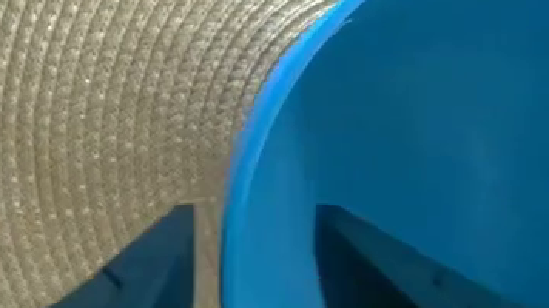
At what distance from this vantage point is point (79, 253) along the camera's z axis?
165 millimetres

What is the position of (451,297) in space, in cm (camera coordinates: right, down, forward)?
(2.3, 1.9, 7.0)

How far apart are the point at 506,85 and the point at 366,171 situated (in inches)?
2.07

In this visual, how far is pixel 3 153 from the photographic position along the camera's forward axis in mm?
152

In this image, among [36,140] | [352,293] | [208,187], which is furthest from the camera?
[208,187]

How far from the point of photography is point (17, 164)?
0.154 m

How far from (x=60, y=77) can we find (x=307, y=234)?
9.6cm

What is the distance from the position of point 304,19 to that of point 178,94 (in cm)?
5.2

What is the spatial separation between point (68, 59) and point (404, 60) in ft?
0.354

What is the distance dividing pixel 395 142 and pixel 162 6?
0.091 meters

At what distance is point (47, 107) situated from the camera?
0.504 feet

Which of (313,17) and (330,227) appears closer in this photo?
(330,227)

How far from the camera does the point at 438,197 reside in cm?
18.6

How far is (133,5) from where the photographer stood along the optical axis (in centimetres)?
15.7

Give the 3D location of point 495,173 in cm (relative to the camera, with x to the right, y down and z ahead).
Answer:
(7.6, 0.6, 18.4)

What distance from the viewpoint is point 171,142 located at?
0.555 ft

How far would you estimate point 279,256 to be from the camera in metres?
0.155

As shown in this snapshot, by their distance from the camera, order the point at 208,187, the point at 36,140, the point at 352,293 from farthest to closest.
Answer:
1. the point at 208,187
2. the point at 36,140
3. the point at 352,293

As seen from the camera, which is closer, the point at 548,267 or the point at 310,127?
the point at 310,127

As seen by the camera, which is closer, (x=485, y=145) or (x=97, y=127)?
(x=97, y=127)

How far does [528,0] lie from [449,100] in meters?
0.041

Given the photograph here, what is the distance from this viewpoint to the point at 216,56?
0.554ft

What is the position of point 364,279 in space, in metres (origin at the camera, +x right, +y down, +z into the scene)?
(0.014, 0.020, 0.082)
